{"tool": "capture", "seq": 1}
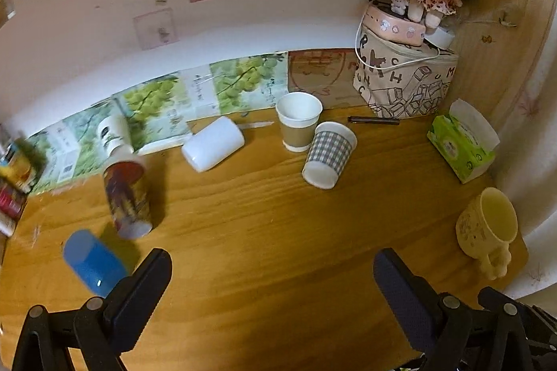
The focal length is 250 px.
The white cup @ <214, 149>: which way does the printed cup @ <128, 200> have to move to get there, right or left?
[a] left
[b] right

b

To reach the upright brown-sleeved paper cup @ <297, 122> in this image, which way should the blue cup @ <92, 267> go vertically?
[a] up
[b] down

a

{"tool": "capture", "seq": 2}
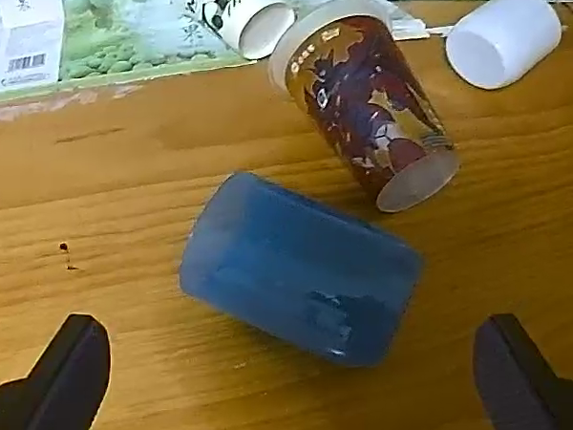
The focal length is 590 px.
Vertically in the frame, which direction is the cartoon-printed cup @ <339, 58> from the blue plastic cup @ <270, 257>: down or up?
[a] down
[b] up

b

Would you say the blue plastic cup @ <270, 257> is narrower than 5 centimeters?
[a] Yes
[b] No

b

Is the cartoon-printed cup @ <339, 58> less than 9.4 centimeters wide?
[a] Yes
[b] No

a

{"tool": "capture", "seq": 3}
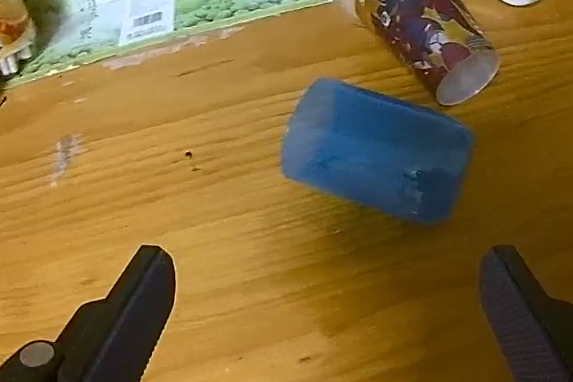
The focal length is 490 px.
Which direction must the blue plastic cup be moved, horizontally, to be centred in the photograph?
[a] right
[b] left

b

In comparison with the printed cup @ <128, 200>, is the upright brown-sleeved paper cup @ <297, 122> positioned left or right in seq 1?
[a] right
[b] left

a

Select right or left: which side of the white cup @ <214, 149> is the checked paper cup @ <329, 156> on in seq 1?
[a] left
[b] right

b

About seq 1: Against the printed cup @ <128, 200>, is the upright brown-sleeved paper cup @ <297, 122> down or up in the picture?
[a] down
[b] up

b

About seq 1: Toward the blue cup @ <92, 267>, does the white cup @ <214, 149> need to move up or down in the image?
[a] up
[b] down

b

